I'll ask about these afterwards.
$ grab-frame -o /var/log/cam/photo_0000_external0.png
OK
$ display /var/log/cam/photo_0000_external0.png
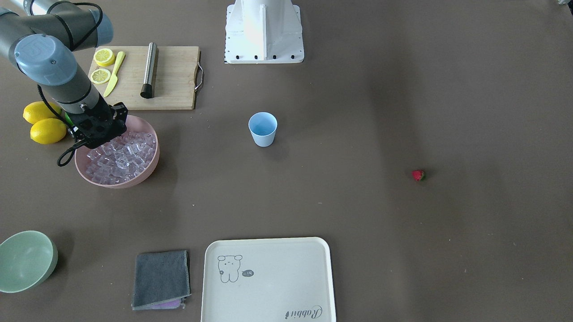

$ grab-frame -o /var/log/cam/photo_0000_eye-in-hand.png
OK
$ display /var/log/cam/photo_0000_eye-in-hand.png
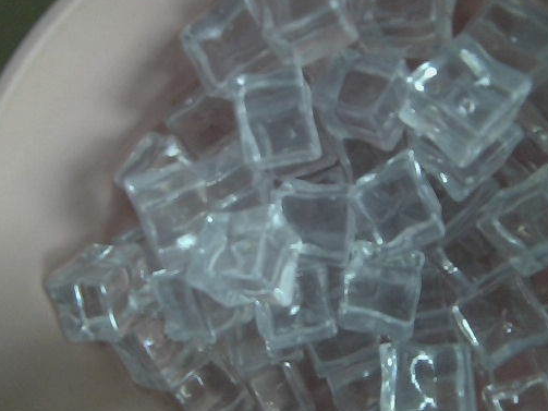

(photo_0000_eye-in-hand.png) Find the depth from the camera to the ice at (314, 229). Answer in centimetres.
14.9 cm.

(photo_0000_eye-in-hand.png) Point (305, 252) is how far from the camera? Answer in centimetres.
15.1 cm.

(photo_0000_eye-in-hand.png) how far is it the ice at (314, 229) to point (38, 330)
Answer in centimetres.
8.3 cm.

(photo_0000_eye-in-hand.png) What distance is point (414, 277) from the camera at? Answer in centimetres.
15.2 cm.

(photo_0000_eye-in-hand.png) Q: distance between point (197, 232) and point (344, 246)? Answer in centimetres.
4.3 cm.

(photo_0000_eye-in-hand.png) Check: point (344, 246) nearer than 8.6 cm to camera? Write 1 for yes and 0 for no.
0

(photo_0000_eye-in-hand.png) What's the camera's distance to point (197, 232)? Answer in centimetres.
14.5 cm.

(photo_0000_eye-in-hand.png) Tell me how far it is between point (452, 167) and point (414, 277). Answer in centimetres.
3.6 cm.

